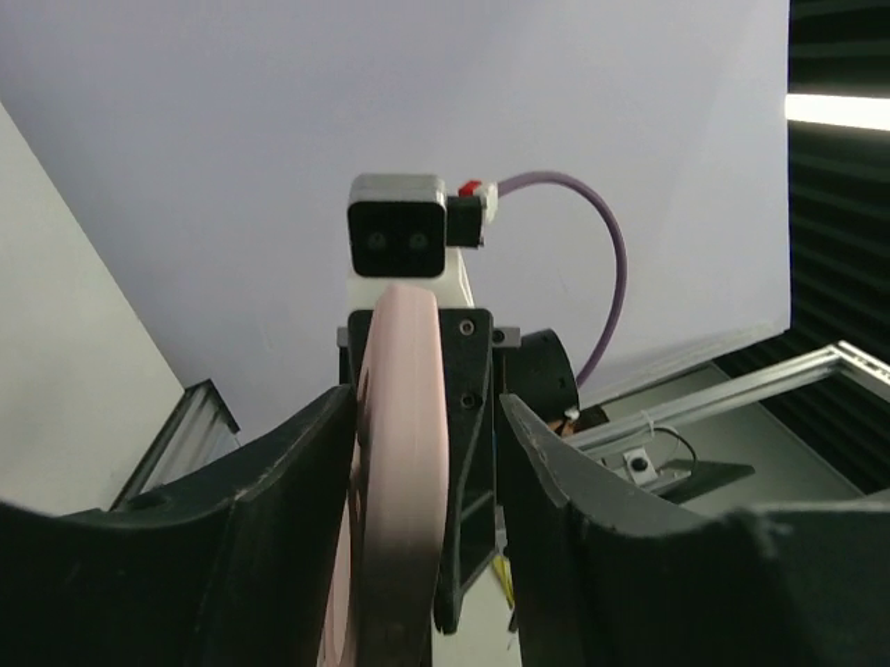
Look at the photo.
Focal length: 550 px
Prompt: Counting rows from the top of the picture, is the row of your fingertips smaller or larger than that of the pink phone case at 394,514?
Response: Smaller.

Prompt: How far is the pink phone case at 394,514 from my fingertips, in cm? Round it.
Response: 5 cm.

